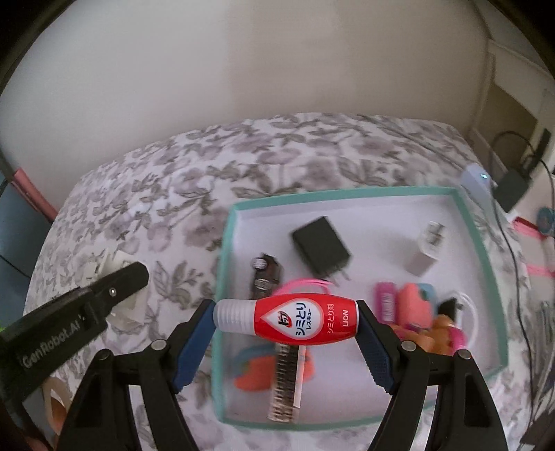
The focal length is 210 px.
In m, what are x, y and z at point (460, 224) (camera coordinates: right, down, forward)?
(0.227, -0.025, 0.200)

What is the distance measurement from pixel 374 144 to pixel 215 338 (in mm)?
353

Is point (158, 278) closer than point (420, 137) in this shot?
Yes

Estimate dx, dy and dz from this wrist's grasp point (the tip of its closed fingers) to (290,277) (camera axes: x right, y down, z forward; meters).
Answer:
(0.008, -0.004, 0.084)

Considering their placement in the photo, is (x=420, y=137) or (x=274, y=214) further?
(x=420, y=137)

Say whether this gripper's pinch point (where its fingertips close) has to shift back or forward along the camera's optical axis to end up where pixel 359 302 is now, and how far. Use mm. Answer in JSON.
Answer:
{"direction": "back", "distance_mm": 25}

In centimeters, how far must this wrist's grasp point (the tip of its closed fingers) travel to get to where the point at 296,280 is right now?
6.5

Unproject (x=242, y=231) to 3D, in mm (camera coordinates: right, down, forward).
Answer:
(-46, -15, 250)

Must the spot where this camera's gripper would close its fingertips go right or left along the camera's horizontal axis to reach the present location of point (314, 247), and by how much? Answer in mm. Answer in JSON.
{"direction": "right", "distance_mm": 30}

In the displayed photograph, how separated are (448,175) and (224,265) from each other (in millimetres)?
349

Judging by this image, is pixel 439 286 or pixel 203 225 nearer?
pixel 439 286

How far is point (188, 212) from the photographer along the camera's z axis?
0.29 m

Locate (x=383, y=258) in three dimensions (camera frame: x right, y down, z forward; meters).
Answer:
(0.107, 0.014, 0.205)

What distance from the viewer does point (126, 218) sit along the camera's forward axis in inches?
12.27

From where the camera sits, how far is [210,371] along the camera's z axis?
17.9 centimetres

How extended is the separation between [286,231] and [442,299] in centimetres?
18.9

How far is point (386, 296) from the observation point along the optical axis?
0.578 ft

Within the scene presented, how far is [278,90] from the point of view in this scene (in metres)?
0.38

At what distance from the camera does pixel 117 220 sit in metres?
0.31

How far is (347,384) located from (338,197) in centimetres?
19.3

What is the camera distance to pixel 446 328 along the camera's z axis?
0.366 ft

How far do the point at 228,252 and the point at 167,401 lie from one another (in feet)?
0.59

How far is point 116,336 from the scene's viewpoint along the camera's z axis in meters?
0.21

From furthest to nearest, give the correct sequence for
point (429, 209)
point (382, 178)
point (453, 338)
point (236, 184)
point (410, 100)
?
point (410, 100)
point (236, 184)
point (382, 178)
point (429, 209)
point (453, 338)

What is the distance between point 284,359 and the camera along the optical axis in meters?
0.14

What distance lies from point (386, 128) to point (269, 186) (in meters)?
0.26

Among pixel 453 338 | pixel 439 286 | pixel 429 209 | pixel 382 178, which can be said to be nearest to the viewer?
pixel 453 338
